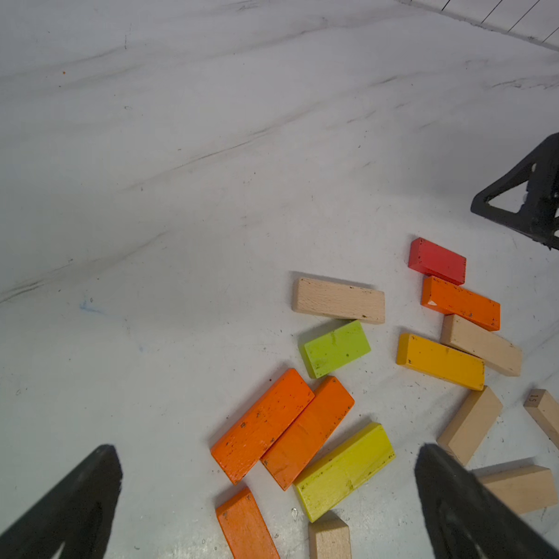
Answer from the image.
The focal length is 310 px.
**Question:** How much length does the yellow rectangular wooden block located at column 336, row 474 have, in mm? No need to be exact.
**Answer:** 89 millimeters

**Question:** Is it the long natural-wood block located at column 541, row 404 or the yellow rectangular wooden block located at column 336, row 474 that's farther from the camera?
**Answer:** the long natural-wood block

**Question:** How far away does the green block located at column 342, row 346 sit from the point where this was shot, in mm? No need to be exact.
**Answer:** 281 millimeters

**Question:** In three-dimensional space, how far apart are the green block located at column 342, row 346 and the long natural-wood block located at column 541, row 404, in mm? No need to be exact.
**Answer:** 232 millimeters

